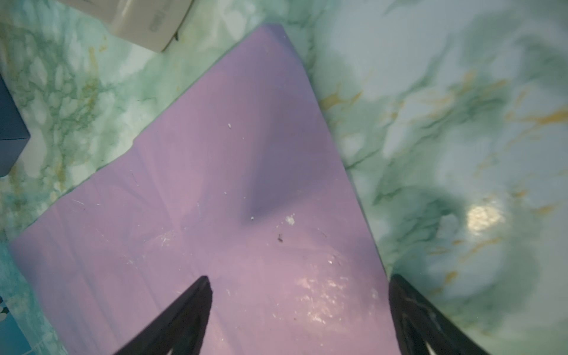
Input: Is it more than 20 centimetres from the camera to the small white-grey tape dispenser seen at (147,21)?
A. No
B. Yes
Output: A
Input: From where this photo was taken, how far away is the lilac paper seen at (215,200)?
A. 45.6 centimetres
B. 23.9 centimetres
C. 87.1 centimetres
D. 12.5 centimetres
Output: D
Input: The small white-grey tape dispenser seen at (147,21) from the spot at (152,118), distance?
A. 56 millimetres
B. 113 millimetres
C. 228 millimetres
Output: A
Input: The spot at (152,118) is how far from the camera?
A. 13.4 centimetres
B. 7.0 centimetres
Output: A
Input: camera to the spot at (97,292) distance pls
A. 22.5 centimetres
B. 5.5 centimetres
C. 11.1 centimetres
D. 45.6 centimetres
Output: A
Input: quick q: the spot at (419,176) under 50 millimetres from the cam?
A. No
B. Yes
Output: A
